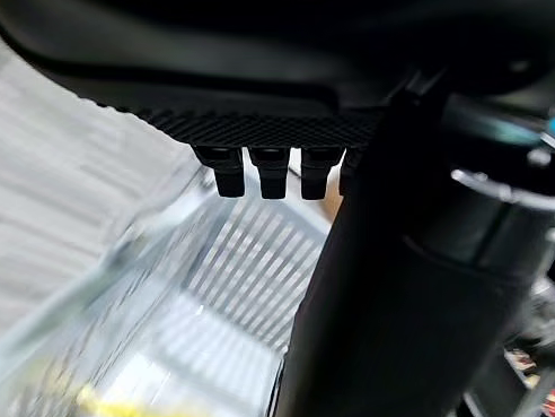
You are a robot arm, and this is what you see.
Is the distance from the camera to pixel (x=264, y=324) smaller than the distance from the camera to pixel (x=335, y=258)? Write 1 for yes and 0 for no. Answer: 0
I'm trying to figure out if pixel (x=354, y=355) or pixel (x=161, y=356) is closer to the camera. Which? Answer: pixel (x=354, y=355)
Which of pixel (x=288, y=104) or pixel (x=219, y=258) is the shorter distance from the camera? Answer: pixel (x=288, y=104)
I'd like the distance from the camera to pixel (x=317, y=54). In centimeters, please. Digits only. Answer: 5.3
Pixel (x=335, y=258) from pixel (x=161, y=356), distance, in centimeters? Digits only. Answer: 36.6
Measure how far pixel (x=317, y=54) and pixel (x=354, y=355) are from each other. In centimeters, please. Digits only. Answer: 5.4
